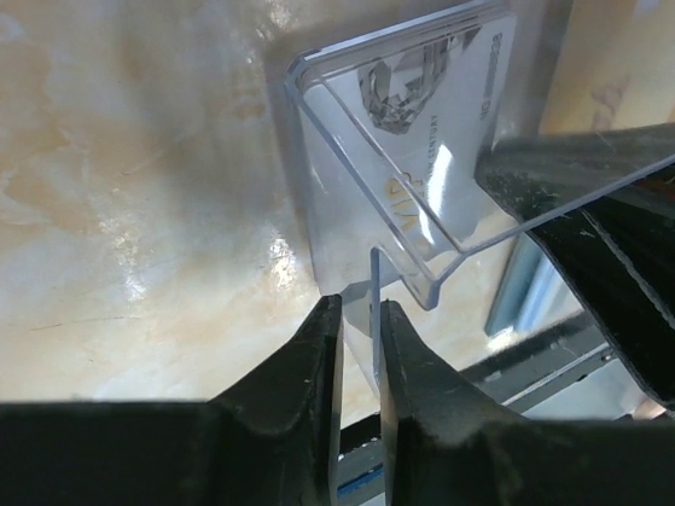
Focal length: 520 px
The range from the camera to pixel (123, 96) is 4.0 inches.
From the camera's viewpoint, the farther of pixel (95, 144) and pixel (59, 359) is pixel (59, 359).
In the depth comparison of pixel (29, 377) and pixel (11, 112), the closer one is pixel (11, 112).
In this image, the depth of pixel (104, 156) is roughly 4.2 inches.
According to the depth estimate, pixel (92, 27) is 3.5 inches from the camera.
